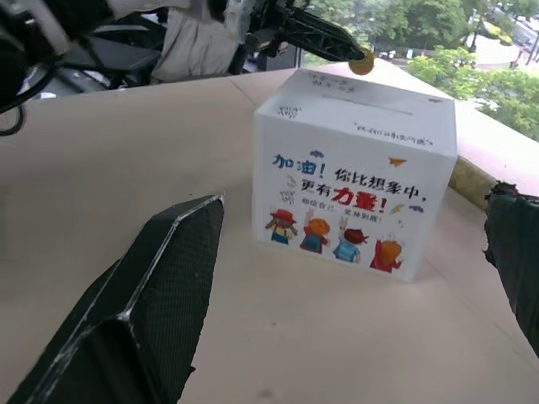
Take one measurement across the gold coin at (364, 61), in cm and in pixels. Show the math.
True span: about 2.6 cm
Opposite edges: (353, 72), (373, 54)
Apparent span = sqrt((373 - 353)^2 + (72 - 54)^2) = 27 px
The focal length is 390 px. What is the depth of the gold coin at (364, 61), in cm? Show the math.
Distance = focal length * true span / apparent span = 390 * 2.6 / 27 = 37.6 cm
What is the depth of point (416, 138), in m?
0.317
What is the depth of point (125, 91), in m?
0.623
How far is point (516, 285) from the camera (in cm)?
8.5
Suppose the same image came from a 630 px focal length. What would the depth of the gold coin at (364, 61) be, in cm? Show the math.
Distance = focal length * true span / apparent span = 630 * 2.6 / 27 = 60.7 cm
